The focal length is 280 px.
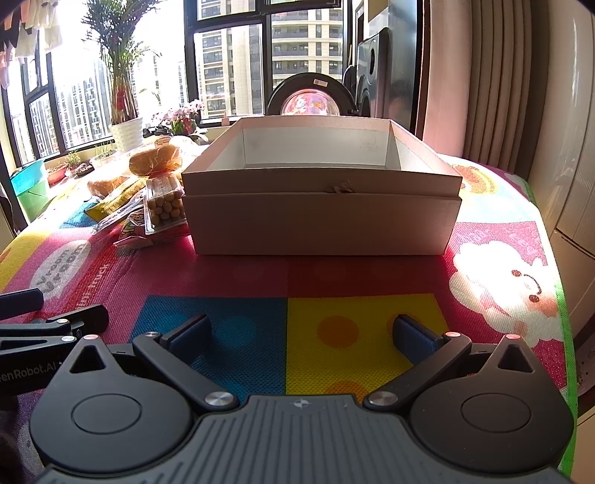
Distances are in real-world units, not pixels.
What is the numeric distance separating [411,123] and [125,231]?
626mm

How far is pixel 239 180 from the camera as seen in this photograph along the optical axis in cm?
16.2

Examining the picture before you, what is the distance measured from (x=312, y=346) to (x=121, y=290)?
146 mm

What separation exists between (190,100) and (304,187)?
2.560 m

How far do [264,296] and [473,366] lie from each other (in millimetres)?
130

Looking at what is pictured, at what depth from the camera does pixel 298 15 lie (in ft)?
5.458

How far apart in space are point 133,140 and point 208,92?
78.7cm

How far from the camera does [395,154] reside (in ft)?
0.939

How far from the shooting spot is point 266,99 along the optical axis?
2089 millimetres

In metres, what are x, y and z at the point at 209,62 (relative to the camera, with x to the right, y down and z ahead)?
(-0.805, -1.657, 1.919)

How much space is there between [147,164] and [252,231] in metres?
0.165

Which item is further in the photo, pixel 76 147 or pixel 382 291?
pixel 76 147

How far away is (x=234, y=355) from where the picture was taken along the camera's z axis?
0.460 ft

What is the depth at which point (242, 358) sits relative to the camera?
13.9 centimetres

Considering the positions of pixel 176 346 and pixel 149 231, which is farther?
pixel 149 231

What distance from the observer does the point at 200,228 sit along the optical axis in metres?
0.184

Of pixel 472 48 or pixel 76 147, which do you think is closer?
pixel 472 48

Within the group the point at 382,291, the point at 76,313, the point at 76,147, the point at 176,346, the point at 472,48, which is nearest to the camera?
the point at 176,346

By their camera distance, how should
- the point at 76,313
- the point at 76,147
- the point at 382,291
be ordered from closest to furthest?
the point at 76,313 → the point at 382,291 → the point at 76,147

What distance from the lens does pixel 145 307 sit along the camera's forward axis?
0.164 m

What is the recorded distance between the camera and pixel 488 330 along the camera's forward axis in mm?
145

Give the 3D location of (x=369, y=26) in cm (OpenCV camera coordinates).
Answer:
(35.3, -117.2, 105.7)

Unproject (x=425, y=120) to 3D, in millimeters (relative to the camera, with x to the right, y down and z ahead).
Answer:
(268, -284, 510)
